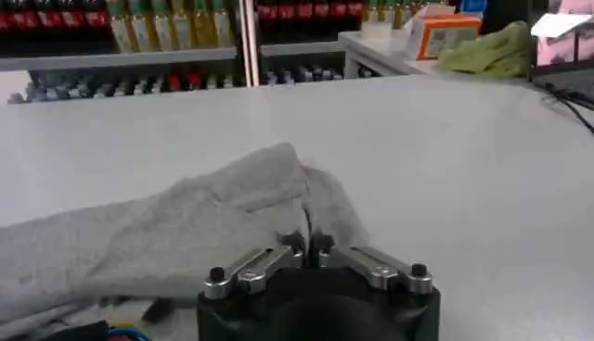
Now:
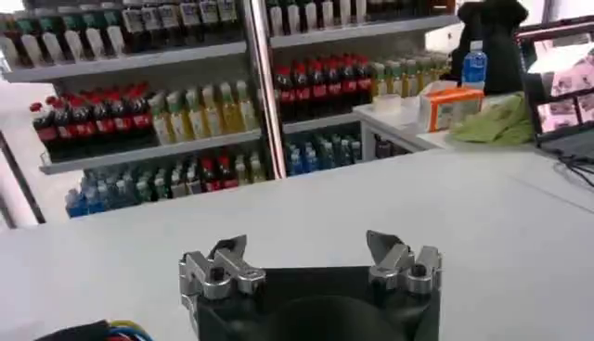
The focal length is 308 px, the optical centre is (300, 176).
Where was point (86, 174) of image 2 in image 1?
[34, 80]
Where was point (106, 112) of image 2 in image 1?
[51, 2]
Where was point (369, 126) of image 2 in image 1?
[354, 54]
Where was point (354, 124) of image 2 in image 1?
[338, 56]
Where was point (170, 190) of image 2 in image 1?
hidden
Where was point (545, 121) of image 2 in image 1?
[541, 54]
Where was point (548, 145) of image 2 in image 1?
[541, 79]
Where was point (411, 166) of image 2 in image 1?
[396, 88]
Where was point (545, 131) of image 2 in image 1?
[539, 64]
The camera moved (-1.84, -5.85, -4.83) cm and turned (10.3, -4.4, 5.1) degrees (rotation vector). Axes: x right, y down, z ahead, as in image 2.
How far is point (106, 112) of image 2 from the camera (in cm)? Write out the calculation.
In image 1: (51, 2)
Lens distortion: small
Without the rotation = (51, 2) rotated by (-10.3, 4.4, -5.1) degrees = (93, 94)
Parallax in y = 94 - 112 = -18 px
Pixels from centre = 94 - 176 = -82 px
Depth = (focal length * move down - pixels from centre * move ahead) / parallax = (308 * (-5.85) - (-82) * (-4.83)) / (-18) = (-1801.8 - 396.06) / (-18) = -2197.86 / (-18) = 122.1 cm
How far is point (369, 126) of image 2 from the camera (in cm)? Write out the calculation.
In image 1: (354, 54)
Lens distortion: small
Without the rotation = (354, 54) rotated by (-10.3, 4.4, -5.1) degrees = (367, 108)
Parallax in y = 108 - 126 = -18 px
Pixels from centre = 108 - 176 = -68 px
Depth = (focal length * move down - pixels from centre * move ahead) / parallax = (308 * (-5.85) - (-68) * (-4.83)) / (-18) = (-1801.8 - 328.44) / (-18) = -2130.24 / (-18) = 118.3 cm
